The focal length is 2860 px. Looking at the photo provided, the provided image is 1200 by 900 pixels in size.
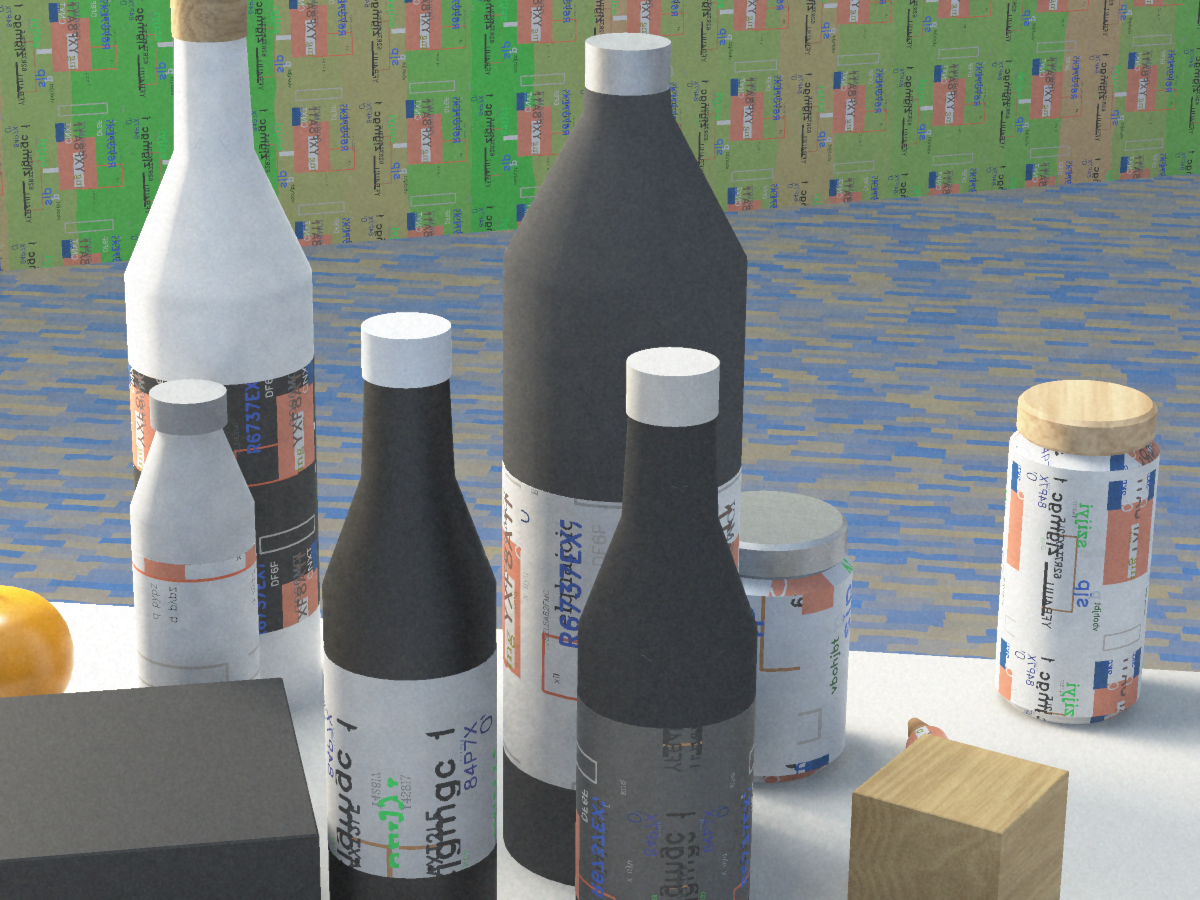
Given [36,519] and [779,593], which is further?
[36,519]

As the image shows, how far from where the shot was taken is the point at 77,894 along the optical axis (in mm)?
978

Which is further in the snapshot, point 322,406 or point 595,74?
point 322,406

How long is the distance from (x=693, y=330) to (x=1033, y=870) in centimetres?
22.9

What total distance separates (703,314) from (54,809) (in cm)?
28.6

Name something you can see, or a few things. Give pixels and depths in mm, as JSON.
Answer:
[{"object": "jar", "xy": [1077, 551], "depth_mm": 1176}]

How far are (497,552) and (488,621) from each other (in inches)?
83.54

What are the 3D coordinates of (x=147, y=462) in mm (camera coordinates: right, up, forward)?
(-178, -5, 1124)

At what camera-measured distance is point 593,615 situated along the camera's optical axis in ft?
3.087

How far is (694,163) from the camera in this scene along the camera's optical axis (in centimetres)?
101.2

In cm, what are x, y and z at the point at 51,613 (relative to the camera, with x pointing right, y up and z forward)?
(-22.7, -6.8, 118.5)

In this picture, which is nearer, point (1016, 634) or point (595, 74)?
point (595, 74)

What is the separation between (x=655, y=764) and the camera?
938 mm

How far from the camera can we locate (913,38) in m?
4.440

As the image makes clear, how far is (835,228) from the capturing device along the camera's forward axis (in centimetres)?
434.9

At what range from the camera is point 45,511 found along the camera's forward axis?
125.97 inches

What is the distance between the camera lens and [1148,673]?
125.8 cm

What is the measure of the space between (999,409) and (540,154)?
1019 millimetres
